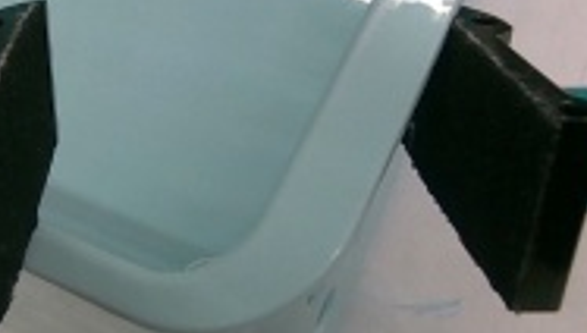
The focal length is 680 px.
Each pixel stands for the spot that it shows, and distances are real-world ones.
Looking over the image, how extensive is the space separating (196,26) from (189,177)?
0.170 feet

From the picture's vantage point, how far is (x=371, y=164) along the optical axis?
8.3 cm

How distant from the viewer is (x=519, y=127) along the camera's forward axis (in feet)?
0.278

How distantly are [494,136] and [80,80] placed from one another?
144 mm

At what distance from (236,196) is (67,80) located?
0.070m

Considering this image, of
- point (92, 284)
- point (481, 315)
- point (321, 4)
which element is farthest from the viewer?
point (321, 4)

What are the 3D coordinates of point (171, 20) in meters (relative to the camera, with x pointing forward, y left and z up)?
(0.206, 0.038, 0.045)

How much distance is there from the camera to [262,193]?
0.570ft

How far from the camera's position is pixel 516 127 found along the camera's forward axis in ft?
0.281

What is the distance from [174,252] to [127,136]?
0.130 ft

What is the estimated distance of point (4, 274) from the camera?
79 millimetres

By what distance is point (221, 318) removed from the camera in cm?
7.8

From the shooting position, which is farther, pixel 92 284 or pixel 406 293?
pixel 406 293

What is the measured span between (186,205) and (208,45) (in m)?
0.052

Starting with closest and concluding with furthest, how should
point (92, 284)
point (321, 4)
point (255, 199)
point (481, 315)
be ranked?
point (92, 284) → point (481, 315) → point (255, 199) → point (321, 4)

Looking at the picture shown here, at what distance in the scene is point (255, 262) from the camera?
0.260 feet

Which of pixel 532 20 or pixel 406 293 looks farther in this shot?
pixel 532 20

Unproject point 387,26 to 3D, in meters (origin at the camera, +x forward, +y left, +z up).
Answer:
(0.090, -0.012, 0.018)

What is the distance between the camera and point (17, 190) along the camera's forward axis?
0.084m

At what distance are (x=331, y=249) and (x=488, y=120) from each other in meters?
0.028

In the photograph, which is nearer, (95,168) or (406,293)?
(406,293)

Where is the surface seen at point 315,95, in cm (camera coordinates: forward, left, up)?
(18.6, -0.5, 1.9)

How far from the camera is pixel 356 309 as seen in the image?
15.7cm
